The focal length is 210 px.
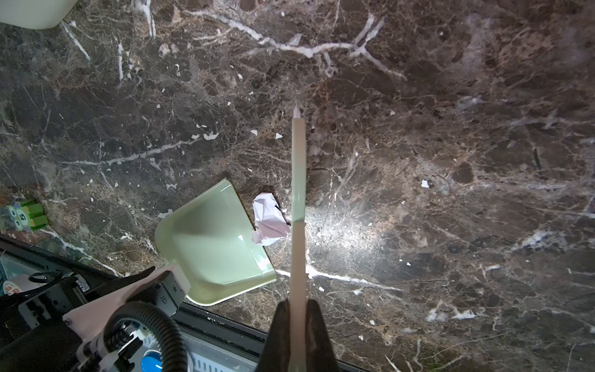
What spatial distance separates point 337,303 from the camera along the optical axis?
252 mm

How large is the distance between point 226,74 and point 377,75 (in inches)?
6.05

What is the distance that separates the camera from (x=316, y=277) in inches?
9.91

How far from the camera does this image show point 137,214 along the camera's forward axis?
1.040 feet

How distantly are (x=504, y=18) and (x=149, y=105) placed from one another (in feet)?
1.156

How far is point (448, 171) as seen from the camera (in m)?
0.185

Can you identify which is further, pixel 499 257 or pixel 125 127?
pixel 125 127

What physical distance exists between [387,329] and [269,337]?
0.226 metres

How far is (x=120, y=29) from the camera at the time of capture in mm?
248

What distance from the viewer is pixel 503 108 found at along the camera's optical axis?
16.4 centimetres

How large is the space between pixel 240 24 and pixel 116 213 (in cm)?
31.8

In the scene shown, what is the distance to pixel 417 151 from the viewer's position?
18.8 centimetres

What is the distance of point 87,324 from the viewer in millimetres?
182

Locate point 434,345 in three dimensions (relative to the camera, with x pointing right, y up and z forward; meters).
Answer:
(0.152, -0.156, 0.228)

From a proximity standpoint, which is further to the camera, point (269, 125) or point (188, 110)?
point (188, 110)

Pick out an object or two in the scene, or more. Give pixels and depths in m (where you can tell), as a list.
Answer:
- pale green dustpan [212,245]: 0.286 m
- brush [298,193]
- small green toy block [27,215]
- dark marble table [451,161]: 0.183 m

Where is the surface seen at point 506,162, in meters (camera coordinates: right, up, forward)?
(0.174, 0.024, 0.172)

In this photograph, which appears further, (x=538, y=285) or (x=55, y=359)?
(x=538, y=285)
